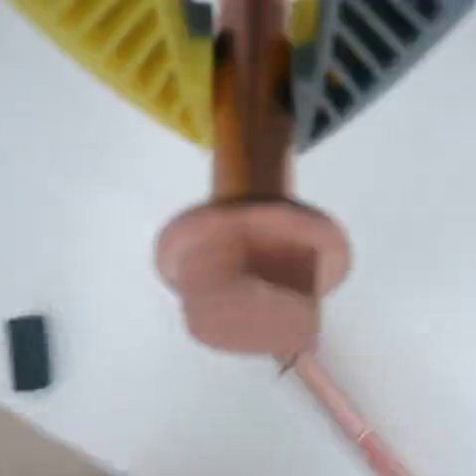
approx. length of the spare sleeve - 48 mm
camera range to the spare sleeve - 300 mm
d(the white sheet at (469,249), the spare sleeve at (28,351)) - 362 mm
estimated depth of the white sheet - 405 mm
